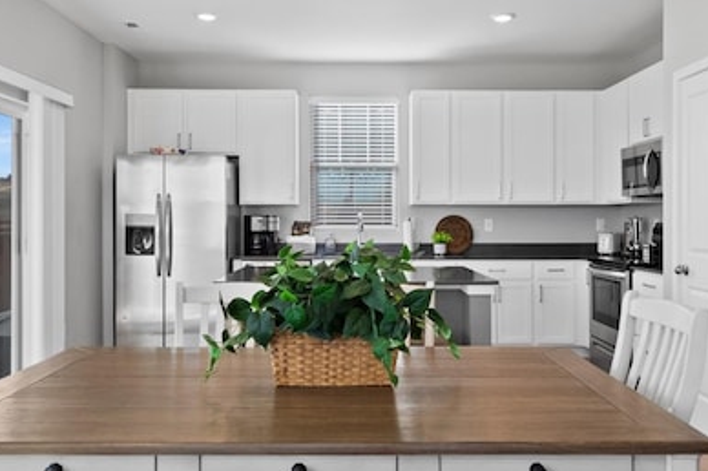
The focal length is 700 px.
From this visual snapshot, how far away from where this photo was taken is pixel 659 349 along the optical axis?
1.88 m

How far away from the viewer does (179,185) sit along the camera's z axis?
545cm

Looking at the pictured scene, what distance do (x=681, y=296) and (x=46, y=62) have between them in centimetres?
418

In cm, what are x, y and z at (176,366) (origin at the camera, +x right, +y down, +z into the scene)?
(-48, 35, 192)

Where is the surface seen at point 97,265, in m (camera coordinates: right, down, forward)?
(-2.03, 0.24, 5.61)

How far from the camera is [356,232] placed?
20.7 feet

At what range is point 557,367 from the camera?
1888 mm

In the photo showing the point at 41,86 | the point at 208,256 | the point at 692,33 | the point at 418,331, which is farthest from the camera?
the point at 208,256

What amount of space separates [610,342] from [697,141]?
6.00 ft

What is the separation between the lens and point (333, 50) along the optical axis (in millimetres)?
5721

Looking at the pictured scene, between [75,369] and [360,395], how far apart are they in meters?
0.83

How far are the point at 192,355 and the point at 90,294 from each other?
375 centimetres

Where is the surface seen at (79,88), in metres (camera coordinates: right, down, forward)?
(-2.01, -1.08, 5.15)

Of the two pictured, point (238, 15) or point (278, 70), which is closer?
point (238, 15)

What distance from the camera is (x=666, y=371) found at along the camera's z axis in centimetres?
182

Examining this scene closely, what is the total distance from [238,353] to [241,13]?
318 cm

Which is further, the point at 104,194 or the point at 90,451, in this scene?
the point at 104,194

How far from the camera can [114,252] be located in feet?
18.4

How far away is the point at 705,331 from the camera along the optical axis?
166 cm

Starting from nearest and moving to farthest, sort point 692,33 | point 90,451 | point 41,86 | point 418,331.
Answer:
point 90,451
point 418,331
point 692,33
point 41,86

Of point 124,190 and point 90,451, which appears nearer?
point 90,451

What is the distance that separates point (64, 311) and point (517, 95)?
3.92 metres

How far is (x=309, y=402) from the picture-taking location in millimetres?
1526
